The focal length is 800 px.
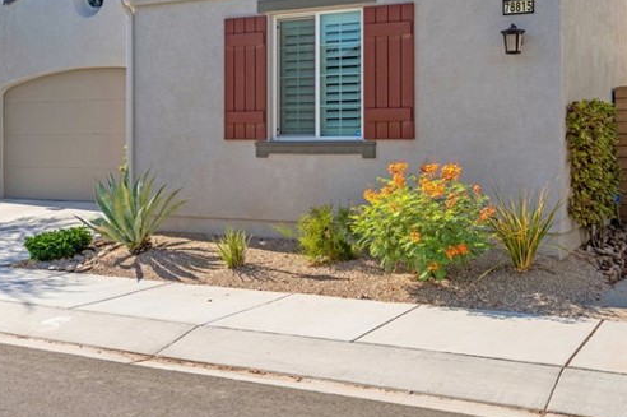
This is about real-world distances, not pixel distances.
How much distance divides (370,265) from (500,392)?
12.7 ft

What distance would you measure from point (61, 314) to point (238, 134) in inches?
159

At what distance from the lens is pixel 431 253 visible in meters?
8.01

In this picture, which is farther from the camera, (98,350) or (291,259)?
(291,259)

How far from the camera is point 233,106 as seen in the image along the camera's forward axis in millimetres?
11046

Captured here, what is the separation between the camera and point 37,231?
42.4 ft

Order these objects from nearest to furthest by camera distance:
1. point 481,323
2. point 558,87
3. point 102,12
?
point 481,323
point 558,87
point 102,12

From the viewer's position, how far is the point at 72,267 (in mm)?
10092

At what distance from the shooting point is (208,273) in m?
9.50

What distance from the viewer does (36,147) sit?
16634 mm

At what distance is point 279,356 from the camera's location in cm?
643

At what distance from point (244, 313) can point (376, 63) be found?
3901mm

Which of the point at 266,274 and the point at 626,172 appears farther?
the point at 626,172

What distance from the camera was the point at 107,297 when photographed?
849cm

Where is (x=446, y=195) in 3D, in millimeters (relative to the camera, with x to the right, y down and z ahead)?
(1364, -142, 8280)

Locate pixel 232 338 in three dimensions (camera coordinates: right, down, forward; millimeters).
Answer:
(-691, 1090, 6903)

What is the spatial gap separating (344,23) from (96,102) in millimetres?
7257

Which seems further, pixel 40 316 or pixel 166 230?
pixel 166 230

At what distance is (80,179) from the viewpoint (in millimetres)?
16101

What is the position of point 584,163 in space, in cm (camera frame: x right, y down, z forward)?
(325, -55, 968)

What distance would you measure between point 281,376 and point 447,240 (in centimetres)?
268

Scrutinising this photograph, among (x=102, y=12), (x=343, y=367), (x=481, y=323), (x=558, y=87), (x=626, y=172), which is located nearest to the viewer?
(x=343, y=367)

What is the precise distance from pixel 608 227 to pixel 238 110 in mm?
5289
